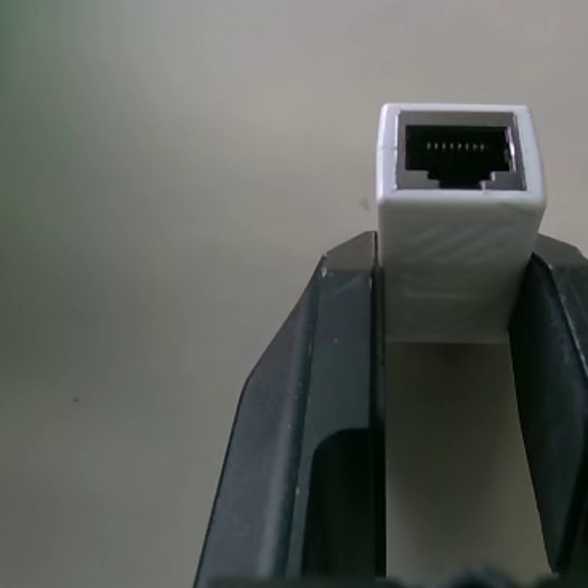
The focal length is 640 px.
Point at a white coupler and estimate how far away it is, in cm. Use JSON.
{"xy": [460, 210], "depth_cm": 7.6}
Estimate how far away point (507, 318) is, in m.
0.089
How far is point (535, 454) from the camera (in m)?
0.074
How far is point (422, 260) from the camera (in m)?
0.081
